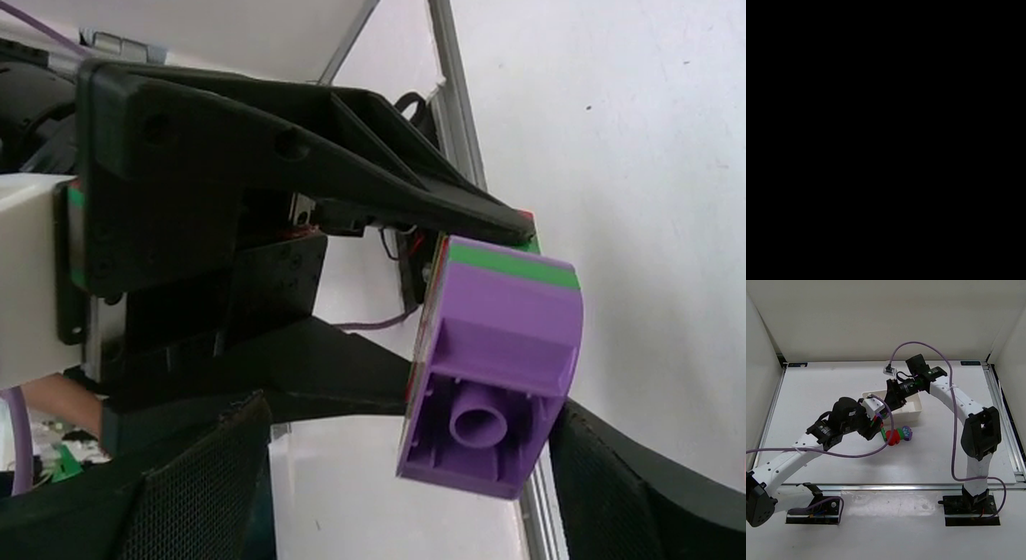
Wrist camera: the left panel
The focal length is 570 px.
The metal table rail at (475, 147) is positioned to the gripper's right.
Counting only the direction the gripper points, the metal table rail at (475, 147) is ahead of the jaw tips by 381 millimetres.
